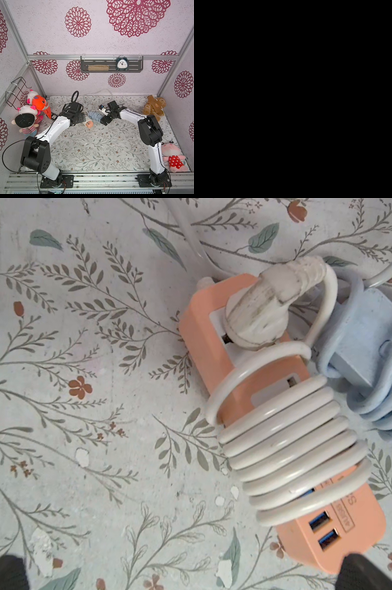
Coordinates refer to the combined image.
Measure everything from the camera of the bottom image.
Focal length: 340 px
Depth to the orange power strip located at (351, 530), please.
It's 17.4 centimetres away.
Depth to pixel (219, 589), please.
About 21.6 centimetres from the camera.
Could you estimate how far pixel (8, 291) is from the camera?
About 21.5 centimetres from the camera.
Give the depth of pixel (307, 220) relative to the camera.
I'd say 24.4 centimetres.
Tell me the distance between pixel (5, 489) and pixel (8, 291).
The distance is about 11.9 centimetres.
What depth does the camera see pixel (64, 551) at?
About 20.7 centimetres.
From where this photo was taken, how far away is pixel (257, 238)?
The camera is 23.8 centimetres from pixel (257, 238).
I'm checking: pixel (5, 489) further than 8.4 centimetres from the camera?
yes
